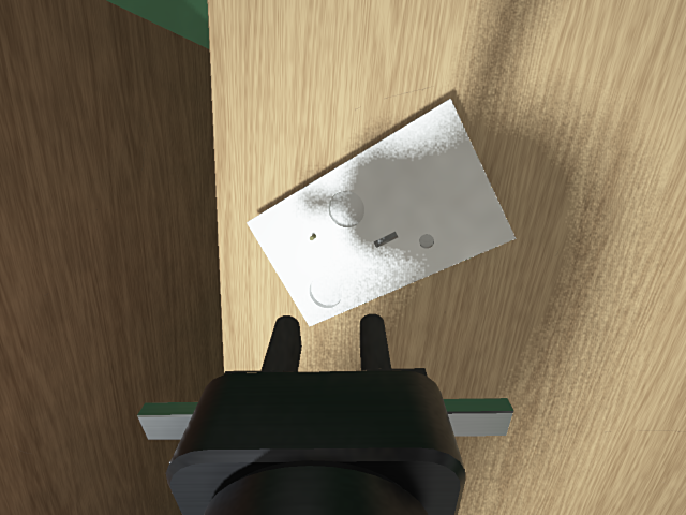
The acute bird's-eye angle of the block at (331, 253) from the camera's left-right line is 30°.
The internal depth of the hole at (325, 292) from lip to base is 0.7 cm.
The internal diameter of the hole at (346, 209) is 3.3 cm.
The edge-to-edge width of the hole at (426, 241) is 1.3 cm.
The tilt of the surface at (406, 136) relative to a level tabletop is 0°.
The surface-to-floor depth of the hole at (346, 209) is 0.6 cm.
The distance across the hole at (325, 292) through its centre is 3.4 cm.
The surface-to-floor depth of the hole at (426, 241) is 0.5 cm.
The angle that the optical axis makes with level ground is 68°.
